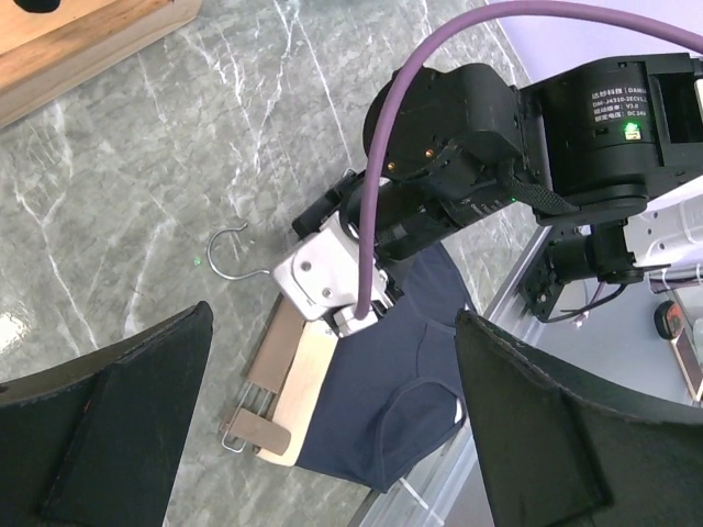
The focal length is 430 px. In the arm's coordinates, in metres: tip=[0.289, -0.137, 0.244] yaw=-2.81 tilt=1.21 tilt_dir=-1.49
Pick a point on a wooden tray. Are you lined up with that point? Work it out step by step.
Wooden tray: at (52, 52)
Spot straight below the gripper: (182, 349)
Error right in the image ~ -0.115 m
Error up in the image ~ 0.182 m
Image right, in the arm's axes = (cos(yaw), sin(yaw)) = (cos(-2.81), sin(-2.81)) = (-0.946, -0.326)
Image up, in the arm's axes = (-sin(yaw), cos(yaw)) = (0.326, -0.946)
Move = error right * image right + error up * image up = -0.115 * (-0.946, -0.326) + 0.182 * (0.326, -0.946) = (0.168, -0.135) m
Goal = tip + move = (0.289, -0.137) + (0.168, -0.135) = (0.457, -0.272) m
Distance to move = sqrt(0.168**2 + (-0.135)**2) = 0.216 m
Lined up (within 0.02 m)? 0.216 >= 0.02, so no
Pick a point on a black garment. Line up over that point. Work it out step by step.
Black garment: at (391, 389)
Spot straight below the gripper: (182, 349)
Error right in the image ~ 0.208 m
Error up in the image ~ -0.031 m
Image right, in the arm's axes = (cos(yaw), sin(yaw)) = (cos(-2.81), sin(-2.81)) = (-0.946, -0.326)
Image up, in the arm's axes = (-sin(yaw), cos(yaw)) = (0.326, -0.946)
Move = error right * image right + error up * image up = 0.208 * (-0.946, -0.326) + (-0.031) * (0.326, -0.946) = (-0.207, -0.038) m
Goal = tip + move = (0.289, -0.137) + (-0.207, -0.038) = (0.082, -0.175) m
Distance to move = sqrt((-0.207)**2 + (-0.038)**2) = 0.210 m
Lined up before moving (within 0.02 m)? 0.210 >= 0.02, so no
